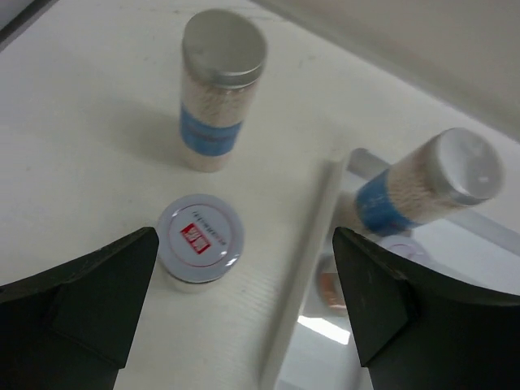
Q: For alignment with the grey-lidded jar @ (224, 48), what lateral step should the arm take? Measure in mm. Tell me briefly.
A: Estimate: 15 mm to the left.
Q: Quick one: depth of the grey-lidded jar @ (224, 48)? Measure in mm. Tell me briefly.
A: Estimated at 212 mm.
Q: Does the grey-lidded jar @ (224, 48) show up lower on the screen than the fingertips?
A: No.
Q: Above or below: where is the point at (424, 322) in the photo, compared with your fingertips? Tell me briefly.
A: The point at (424, 322) appears below the fingertips in the photo.
